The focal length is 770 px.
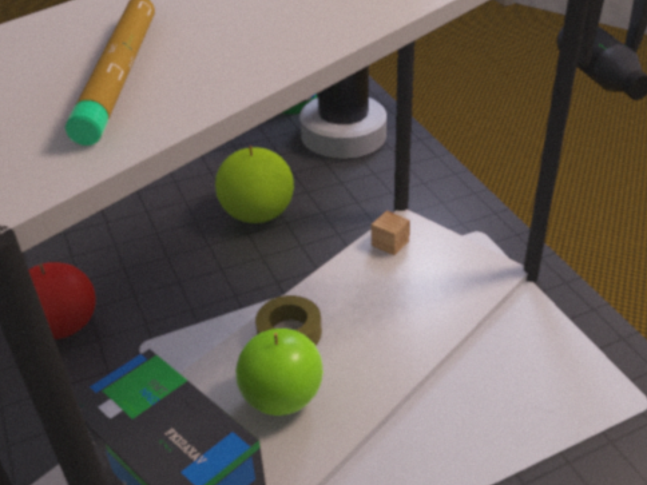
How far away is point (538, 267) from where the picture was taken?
27.82 inches

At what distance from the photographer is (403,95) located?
71.1 cm

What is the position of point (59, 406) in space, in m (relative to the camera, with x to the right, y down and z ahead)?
(-0.104, 0.065, 0.319)

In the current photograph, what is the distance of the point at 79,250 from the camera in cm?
78.2

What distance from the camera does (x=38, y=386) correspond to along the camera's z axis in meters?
0.310

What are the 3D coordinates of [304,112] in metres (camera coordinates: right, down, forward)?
(-0.022, -0.151, 0.909)

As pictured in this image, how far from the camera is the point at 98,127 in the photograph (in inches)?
12.28

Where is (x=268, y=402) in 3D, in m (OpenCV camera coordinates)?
(-0.040, 0.116, 0.568)

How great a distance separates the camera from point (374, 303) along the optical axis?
69.0 cm

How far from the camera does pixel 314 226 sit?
2.619 ft

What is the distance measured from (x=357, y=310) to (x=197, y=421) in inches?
8.57

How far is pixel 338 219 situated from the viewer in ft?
2.643

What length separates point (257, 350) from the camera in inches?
22.58

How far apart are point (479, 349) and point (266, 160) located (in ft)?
0.917
